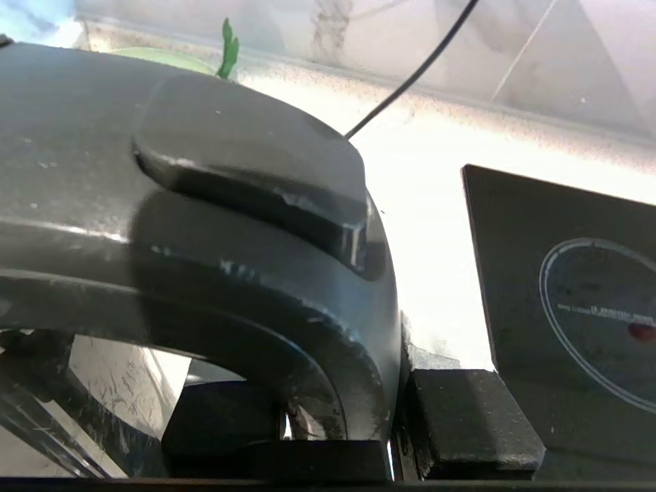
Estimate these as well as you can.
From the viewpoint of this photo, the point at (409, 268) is 0.47 metres away.
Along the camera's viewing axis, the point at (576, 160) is 0.61 metres out.
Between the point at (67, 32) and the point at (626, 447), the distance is 0.69 metres.
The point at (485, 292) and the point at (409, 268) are 0.08 metres apart.
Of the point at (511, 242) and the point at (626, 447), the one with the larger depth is the point at (511, 242).
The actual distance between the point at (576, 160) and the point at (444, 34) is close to 0.26 metres.
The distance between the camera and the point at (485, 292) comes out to 0.47 metres.
